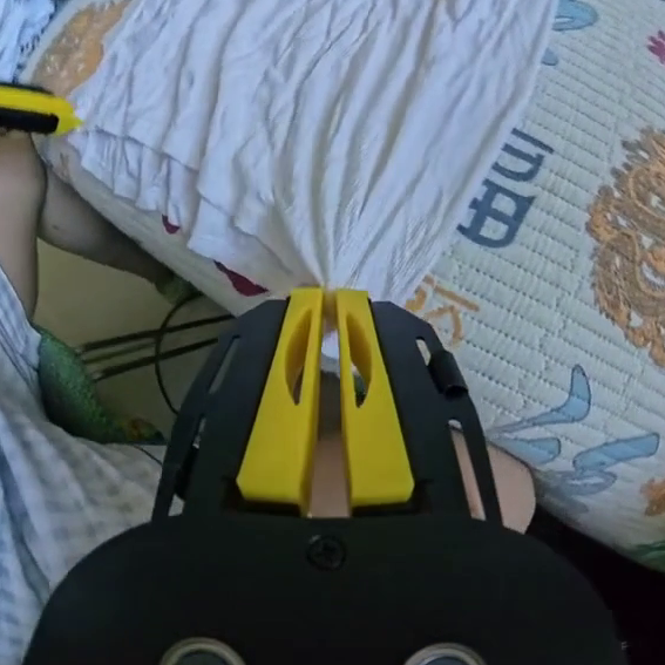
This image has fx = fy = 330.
depth check: the point at [590, 112] beyond the point at [100, 243]? Answer yes or no. -> no
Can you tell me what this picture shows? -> A black gripper with yellow jaws pinches the edge of a rumpled white cloth lying on a quilted, patterned surface, while another yellow-and-black tool tip and a person's bare legs are visible at the left.
From this vantage point, how far off is the spot @ [331, 68]? Round it. -> about 17 centimeters
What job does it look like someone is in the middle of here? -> Handling or folding white fabric
